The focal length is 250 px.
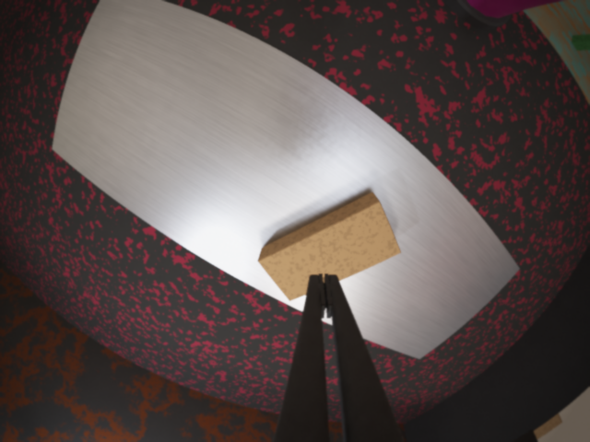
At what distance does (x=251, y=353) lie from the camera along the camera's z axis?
35.1 centimetres

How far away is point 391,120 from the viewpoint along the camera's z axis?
19.9cm

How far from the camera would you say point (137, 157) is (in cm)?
22.3

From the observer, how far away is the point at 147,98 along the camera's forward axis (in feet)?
0.643

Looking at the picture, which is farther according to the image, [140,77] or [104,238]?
[104,238]

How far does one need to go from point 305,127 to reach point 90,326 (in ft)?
1.974

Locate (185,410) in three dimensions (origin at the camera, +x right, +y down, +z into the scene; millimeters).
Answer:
(-250, 434, 406)

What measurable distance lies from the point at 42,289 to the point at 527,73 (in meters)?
0.983

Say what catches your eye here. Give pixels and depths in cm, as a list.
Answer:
- box [331, 247]: 22.7 cm

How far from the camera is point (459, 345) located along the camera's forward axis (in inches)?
13.35

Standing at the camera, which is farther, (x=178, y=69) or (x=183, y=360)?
(x=183, y=360)

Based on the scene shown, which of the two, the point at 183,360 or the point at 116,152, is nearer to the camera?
the point at 116,152

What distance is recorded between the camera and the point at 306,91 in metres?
0.193

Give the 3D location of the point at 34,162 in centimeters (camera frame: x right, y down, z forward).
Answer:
(-41.9, -9.4, 22.6)

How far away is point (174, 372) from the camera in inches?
16.36

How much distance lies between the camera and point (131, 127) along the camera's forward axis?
0.686 feet

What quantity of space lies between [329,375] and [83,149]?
513 millimetres

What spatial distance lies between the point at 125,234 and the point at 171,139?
148 mm
